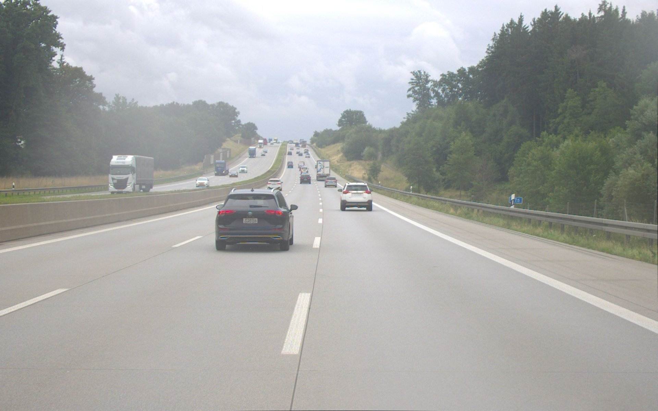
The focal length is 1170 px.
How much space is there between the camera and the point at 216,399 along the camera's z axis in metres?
8.29

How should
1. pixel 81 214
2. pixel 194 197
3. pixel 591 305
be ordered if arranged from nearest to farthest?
1. pixel 591 305
2. pixel 81 214
3. pixel 194 197

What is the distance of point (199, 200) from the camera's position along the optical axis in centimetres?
7417

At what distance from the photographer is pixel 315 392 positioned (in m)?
8.71

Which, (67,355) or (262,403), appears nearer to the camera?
(262,403)

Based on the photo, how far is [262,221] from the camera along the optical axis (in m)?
24.6

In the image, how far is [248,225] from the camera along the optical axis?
24666 mm

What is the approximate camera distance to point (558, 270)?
71.3 feet

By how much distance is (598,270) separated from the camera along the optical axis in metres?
21.7

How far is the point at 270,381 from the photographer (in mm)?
9210

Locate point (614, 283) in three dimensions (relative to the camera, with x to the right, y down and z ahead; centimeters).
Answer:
(463, 130, 1886)

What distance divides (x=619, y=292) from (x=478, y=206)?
135ft

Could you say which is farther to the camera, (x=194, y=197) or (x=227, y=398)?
(x=194, y=197)

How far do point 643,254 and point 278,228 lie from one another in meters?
7.93

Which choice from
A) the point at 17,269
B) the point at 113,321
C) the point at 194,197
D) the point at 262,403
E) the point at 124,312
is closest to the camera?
the point at 262,403

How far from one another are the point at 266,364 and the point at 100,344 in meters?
2.14

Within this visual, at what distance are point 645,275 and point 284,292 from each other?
23.9ft

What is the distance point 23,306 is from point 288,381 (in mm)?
6390

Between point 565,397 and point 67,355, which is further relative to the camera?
point 67,355

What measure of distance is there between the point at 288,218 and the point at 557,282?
24.8 ft

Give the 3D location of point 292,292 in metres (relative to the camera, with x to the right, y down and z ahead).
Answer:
(-0.49, 1.29, 16.76)

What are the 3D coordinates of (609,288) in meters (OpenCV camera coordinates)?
(4.35, 1.33, 18.08)

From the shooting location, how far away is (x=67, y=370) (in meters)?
9.68
